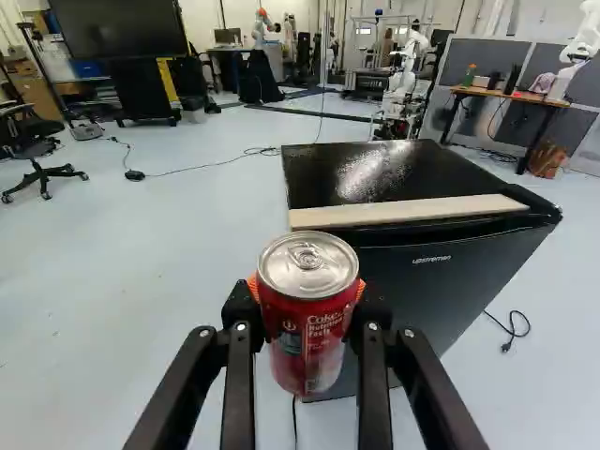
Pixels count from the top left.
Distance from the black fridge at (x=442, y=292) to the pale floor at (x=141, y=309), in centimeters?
~128.6 centimeters
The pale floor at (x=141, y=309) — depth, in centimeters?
~109.0 centimeters
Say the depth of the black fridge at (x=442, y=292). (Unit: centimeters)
~46.3 centimeters
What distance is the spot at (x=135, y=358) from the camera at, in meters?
~0.916 meters
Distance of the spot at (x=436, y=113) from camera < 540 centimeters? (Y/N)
Y
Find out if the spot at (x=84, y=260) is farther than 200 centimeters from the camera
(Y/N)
N
